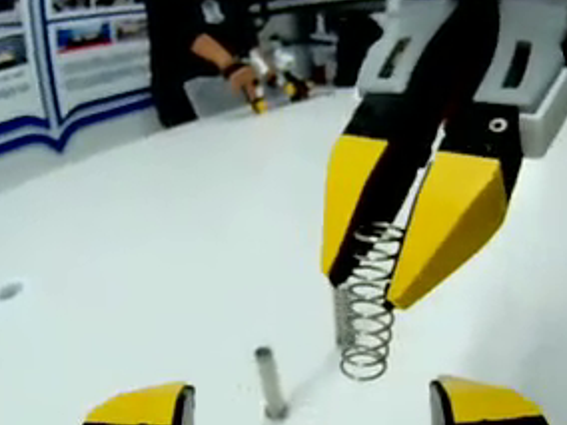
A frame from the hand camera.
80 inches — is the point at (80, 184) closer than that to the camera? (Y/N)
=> Y
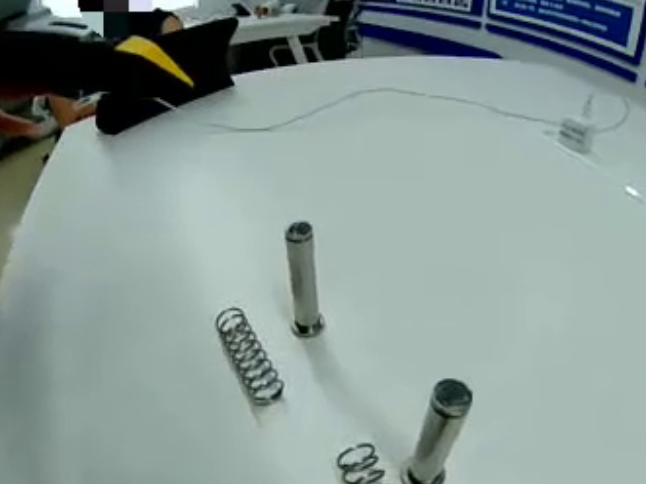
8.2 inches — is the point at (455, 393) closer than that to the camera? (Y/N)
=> Y
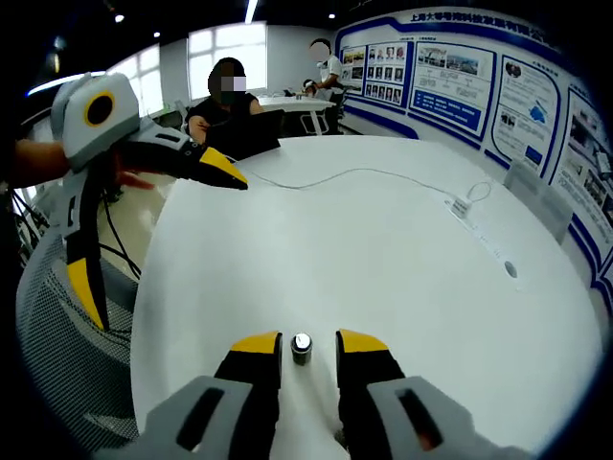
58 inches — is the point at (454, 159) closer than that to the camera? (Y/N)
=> Y
